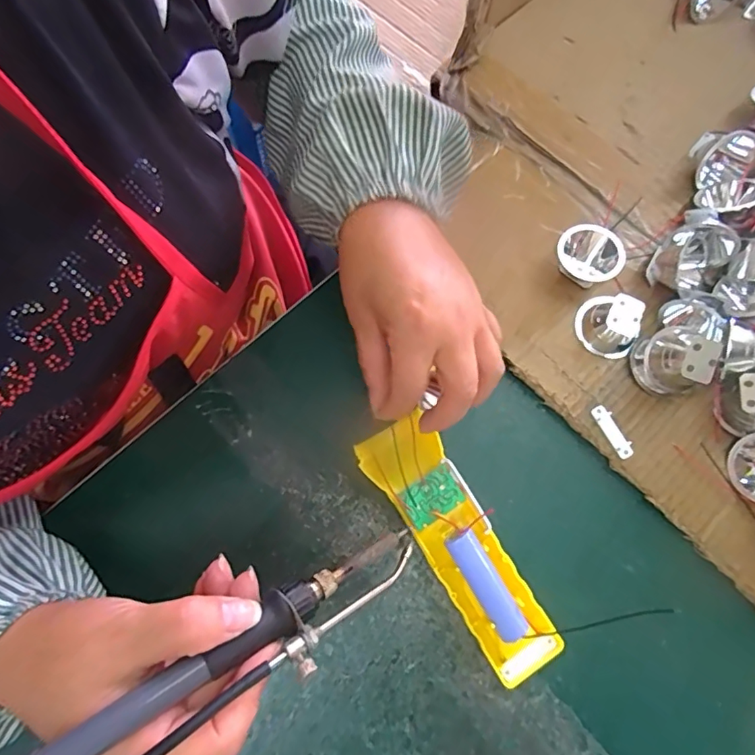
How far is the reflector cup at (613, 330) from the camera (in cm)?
34.7
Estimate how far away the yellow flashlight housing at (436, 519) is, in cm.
29.8
